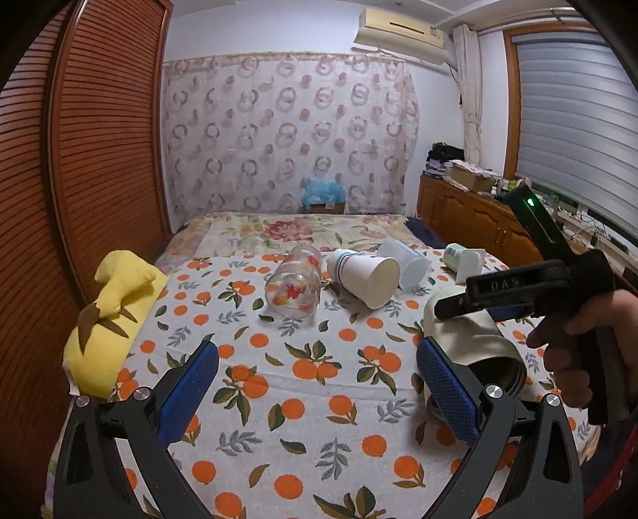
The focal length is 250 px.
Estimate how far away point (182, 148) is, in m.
1.727
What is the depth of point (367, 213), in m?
2.261
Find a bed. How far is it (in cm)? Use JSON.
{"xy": [311, 403], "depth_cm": 19.7}
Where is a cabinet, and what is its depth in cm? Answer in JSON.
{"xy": [475, 220], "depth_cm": 151.6}
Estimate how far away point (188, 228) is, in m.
1.172
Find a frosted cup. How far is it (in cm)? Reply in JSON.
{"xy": [405, 262], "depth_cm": 33.9}
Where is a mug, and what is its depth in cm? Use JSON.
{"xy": [465, 260], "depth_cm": 36.3}
